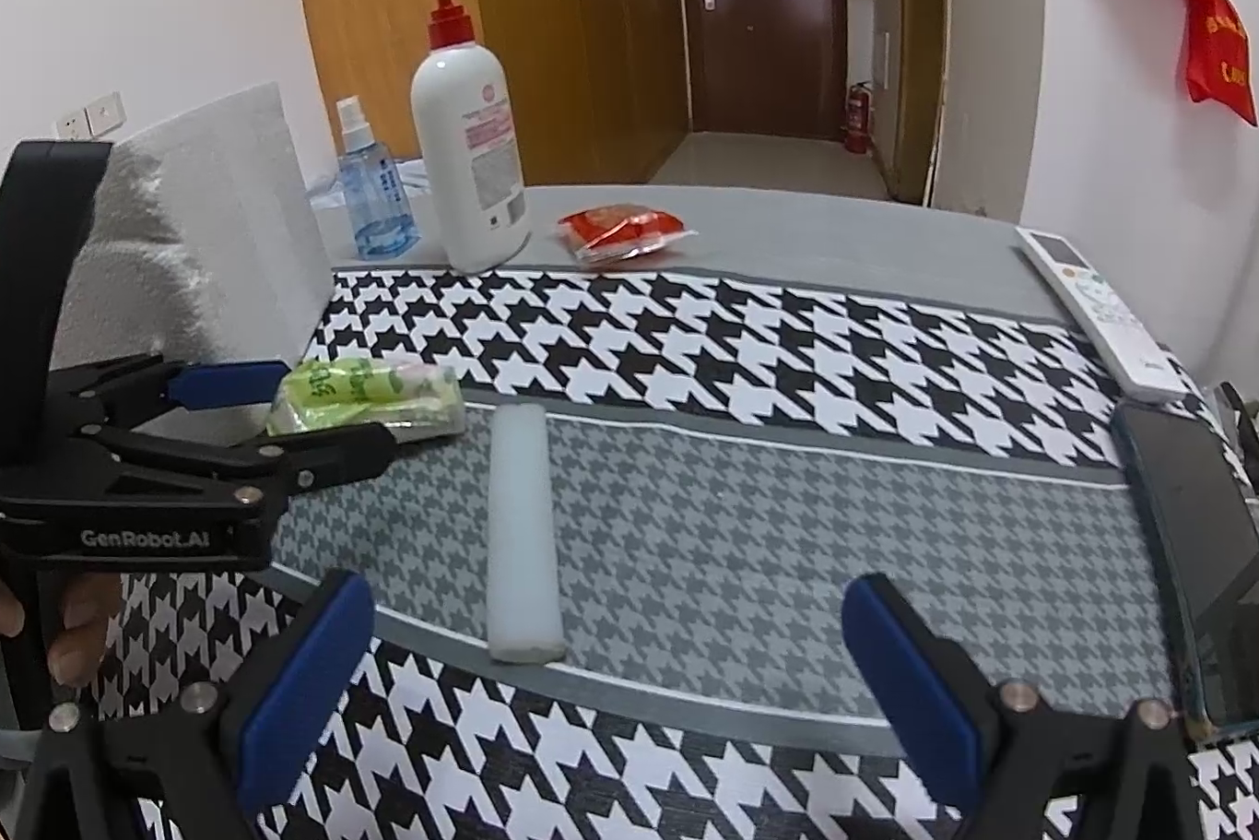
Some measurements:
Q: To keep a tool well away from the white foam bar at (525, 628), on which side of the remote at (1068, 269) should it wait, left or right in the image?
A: Right.
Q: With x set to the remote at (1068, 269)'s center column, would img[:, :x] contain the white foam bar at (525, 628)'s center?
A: Yes.
